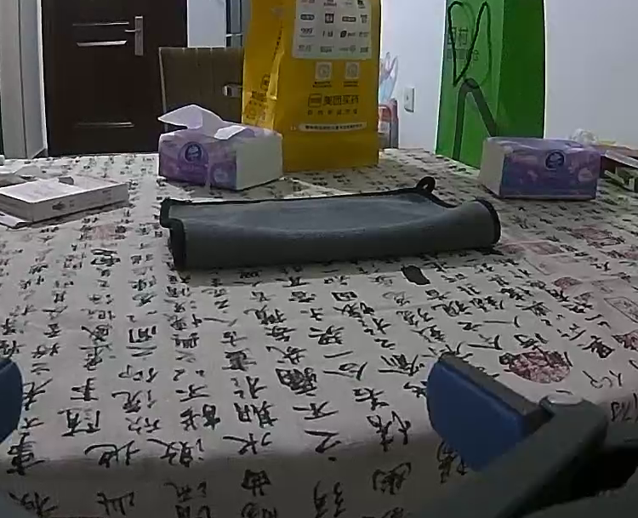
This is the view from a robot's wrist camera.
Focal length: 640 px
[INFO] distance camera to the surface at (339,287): 48 cm
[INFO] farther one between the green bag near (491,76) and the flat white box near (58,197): the green bag
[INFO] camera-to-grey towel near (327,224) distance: 58 cm
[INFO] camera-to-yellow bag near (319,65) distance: 82 cm
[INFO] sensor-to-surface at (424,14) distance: 214 cm
